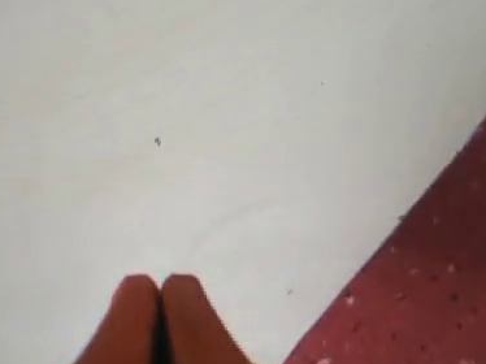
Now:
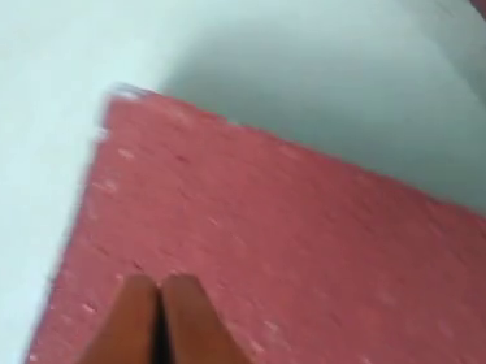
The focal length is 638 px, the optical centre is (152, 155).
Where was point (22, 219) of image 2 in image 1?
[321, 110]
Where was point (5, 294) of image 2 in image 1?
[282, 193]
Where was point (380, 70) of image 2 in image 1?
out of view
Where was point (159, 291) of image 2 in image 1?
on the gripper
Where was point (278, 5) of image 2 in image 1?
out of view
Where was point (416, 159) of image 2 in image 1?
out of view
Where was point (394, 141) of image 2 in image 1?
out of view
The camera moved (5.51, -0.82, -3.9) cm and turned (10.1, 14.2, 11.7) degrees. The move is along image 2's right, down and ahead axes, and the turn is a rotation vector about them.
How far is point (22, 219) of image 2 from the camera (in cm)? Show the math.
Match in image 1: (321, 110)
Lens distortion: small
Corrected for the turn = (321, 110) rotated by (-10.1, -14.2, -11.7) degrees = (159, 206)
Shift in x = 159 − 22 = 137 px
Pixels from centre = 159 − 152 = 7 px
Depth = (focal length × move right − pixels from centre × move ahead) ÷ shift = (638 × 5.51 − 7 × (-3.9)) ÷ 137 = (3515.38 − (-27.3)) ÷ 137 = 3542.68 ÷ 137 = 25.9 cm
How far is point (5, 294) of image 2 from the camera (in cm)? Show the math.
Match in image 1: (282, 193)
Lens distortion: small
Corrected for the turn = (282, 193) rotated by (-10.1, -14.2, -11.7) degrees = (141, 295)
Shift in x = 141 − 5 = 136 px
Pixels from centre = 141 − 152 = -11 px
Depth = (focal length × move right − pixels from centre × move ahead) ÷ shift = (638 × 5.51 − (-11) × (-3.9)) ÷ 136 = (3515.38 − 42.9) ÷ 136 = 3472.48 ÷ 136 = 25.5 cm
